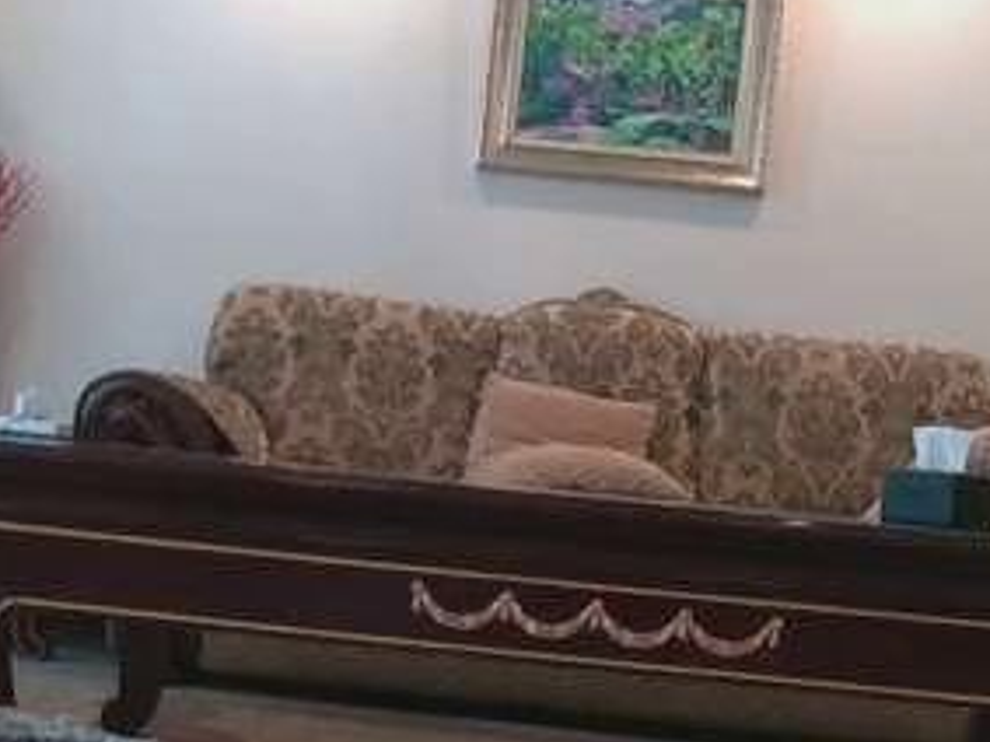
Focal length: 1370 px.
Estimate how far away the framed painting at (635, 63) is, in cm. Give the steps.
Real size ≈ 77.6 cm
Endpoints: (493, 51), (772, 76)
Size in pixels = sqrt((772 - 493)^2 + (76 - 51)^2) = 280 px
Distance from the camera = focal length * real size / size in pixels = 1370 * 77.6 / 280 = 379.7 cm
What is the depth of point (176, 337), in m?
3.876
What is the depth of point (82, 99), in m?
3.900
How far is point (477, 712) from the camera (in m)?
2.923
